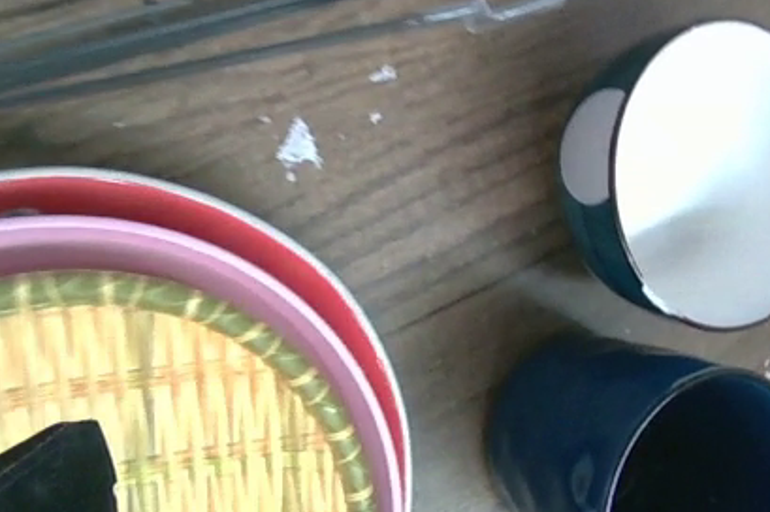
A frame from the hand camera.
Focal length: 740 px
> When adding a border on one side to centre the mug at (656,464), which side gets the border, left or right?
Right
> Is the mug's pixel x-coordinate less than half the image width?
No
